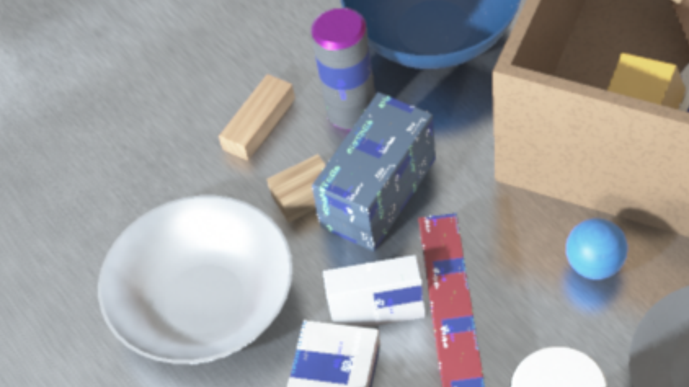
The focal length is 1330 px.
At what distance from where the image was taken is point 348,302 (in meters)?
1.200

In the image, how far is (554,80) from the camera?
3.828ft

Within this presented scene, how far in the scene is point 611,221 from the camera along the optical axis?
1.278 metres

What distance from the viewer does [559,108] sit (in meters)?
1.183

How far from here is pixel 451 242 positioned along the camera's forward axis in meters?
1.232

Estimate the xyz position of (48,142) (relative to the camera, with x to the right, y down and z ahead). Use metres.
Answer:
(-0.306, -0.053, 1.404)

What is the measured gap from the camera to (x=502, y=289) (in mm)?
1248

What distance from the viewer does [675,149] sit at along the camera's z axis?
3.808ft

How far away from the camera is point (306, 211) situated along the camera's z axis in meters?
1.317

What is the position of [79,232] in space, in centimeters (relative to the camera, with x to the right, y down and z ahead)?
(-26.1, 3.9, 133.6)

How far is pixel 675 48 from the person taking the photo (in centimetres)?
138.7
